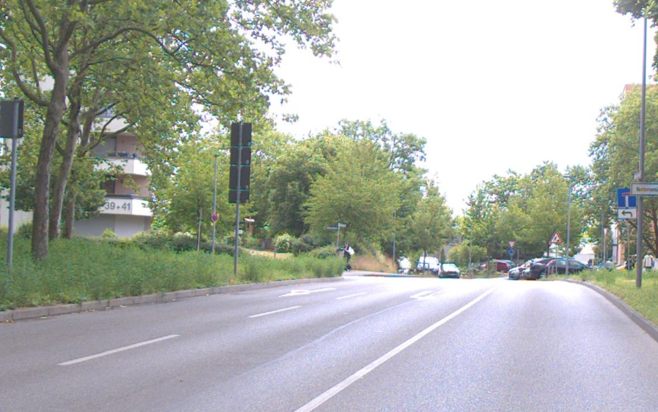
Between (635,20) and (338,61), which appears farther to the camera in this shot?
(338,61)

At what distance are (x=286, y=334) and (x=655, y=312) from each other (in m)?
6.19

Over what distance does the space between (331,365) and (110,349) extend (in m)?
2.96

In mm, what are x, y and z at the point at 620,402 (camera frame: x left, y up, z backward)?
(-2545, -1638, -8658)

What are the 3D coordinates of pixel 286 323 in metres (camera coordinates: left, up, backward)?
(0.64, -1.71, -15.50)

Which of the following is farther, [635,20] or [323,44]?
[323,44]

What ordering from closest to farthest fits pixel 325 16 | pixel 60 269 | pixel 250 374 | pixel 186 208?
pixel 250 374 < pixel 60 269 < pixel 325 16 < pixel 186 208

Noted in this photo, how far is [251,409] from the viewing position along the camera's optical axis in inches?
326

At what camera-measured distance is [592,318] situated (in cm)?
1740

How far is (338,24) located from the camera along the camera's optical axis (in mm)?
23607

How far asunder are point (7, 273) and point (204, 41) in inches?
267

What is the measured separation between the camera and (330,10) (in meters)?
24.3

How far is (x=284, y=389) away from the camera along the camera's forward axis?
30.6ft

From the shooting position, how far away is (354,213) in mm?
65150

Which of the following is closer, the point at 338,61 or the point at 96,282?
the point at 96,282

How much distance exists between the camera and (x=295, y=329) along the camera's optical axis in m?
14.5

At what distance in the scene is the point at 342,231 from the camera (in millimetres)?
65806

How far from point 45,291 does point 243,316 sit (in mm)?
3350

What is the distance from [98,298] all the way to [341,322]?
4.80 metres

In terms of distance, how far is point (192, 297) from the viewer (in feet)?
71.1

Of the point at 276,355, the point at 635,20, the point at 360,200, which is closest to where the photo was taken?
the point at 276,355

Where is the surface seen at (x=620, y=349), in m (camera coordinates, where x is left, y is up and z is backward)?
(-3.70, -1.73, -12.61)

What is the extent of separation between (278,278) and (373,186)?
126 ft
